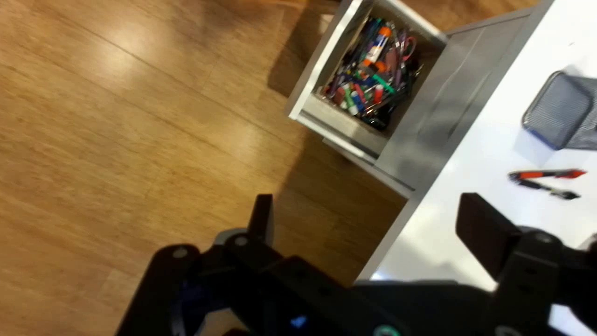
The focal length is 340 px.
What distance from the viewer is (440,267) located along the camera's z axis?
571mm

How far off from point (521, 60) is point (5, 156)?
1425 millimetres

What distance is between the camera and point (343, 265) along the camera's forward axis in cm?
140.4

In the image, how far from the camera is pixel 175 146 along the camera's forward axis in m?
1.182

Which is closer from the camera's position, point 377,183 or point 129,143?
point 129,143

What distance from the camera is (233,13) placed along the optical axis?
3.656 ft

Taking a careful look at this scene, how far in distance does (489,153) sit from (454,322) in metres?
0.526

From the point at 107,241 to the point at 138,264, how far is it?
0.460 ft

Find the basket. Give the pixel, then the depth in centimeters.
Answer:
(558, 112), 52.2 centimeters

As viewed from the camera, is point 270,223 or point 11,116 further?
point 11,116

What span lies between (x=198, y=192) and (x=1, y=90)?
0.674 meters

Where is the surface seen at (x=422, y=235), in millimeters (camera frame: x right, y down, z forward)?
(196, 106, 555)

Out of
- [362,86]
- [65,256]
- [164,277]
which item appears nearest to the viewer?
[164,277]

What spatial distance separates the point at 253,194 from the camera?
4.150 ft

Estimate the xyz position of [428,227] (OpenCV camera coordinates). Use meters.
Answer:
(0.206, 0.092, 0.553)

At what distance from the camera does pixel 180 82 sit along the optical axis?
1139mm

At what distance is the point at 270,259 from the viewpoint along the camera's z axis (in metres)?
0.102

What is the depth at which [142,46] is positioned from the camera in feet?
3.600
